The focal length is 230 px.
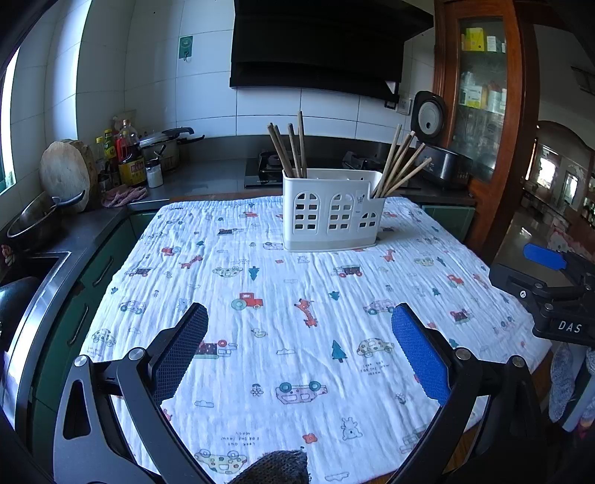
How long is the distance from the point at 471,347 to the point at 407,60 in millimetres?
1481

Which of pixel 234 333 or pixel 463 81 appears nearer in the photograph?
pixel 234 333

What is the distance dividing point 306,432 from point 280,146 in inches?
14.46

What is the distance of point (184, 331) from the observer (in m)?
0.084

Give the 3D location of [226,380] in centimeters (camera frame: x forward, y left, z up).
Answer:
(21.3, 8.3, -15.7)

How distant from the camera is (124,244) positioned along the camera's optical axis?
2.049 ft

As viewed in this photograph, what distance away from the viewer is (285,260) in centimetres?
40.6

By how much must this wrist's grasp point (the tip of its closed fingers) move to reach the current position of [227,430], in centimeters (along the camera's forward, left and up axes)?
(3.2, 7.3, -15.6)

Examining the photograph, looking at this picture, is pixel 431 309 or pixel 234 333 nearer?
pixel 234 333

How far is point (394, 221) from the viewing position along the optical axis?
1.879ft

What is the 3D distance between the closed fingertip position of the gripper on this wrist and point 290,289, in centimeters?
22.2

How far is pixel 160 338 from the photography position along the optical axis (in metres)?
0.074

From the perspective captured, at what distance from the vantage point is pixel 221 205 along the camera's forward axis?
23.41 inches

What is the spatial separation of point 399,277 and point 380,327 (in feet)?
0.410

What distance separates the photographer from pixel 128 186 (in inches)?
28.73

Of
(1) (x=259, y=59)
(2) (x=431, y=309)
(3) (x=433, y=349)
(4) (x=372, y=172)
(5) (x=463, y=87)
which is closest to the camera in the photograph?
(3) (x=433, y=349)

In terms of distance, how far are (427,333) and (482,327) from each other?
331mm

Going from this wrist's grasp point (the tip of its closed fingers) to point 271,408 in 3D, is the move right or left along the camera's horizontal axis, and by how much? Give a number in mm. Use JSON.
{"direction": "left", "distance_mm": 30}

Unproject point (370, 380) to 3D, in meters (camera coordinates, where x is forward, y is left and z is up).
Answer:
(0.222, -0.081, -0.162)

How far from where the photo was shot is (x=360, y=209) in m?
0.408

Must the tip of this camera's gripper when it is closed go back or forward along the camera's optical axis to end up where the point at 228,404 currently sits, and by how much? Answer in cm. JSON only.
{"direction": "forward", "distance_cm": 5.8}

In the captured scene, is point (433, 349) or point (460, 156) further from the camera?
point (460, 156)

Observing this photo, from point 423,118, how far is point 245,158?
1013mm

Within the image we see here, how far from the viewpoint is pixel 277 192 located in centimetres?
70.3

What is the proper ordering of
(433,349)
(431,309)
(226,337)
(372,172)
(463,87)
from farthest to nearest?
(463,87), (372,172), (431,309), (226,337), (433,349)

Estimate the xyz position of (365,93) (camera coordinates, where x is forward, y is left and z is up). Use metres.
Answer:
(1.005, -0.348, 0.785)

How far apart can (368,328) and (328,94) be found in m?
1.172
